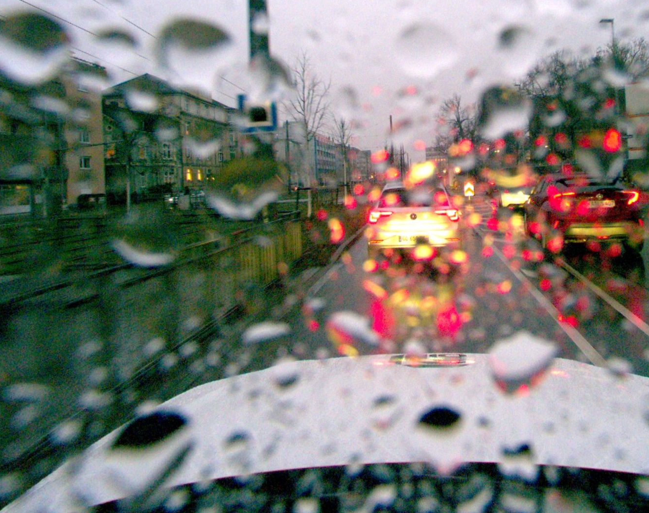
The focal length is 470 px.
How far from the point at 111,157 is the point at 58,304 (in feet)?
214

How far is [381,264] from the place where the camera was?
7.92 meters

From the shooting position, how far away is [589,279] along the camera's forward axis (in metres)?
7.49

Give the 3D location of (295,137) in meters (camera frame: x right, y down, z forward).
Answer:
(-0.40, -1.79, 7.32)

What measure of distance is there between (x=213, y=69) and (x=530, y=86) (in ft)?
187

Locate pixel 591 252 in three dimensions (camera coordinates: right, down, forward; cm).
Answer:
(454, -1, 745)

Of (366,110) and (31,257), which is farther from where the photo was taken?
(31,257)

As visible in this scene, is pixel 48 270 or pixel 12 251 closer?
pixel 48 270

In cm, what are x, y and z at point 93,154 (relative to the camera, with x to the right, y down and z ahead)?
(-2434, -1132, 5677)

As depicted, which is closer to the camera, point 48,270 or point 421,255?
point 421,255

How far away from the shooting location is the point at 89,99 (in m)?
55.5

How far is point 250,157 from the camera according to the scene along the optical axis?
138ft

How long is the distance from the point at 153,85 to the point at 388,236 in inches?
162

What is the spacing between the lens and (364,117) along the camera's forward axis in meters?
7.22

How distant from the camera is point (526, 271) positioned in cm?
703

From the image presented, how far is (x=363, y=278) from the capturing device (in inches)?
308

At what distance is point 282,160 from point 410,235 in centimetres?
241

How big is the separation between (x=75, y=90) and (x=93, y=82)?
309 cm

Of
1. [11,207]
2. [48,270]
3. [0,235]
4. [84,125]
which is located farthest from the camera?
[84,125]

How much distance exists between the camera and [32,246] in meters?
16.5

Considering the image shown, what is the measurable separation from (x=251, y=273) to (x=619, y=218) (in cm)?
595

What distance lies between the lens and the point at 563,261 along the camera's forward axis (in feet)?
25.2

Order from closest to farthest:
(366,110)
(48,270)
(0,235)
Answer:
(366,110)
(48,270)
(0,235)
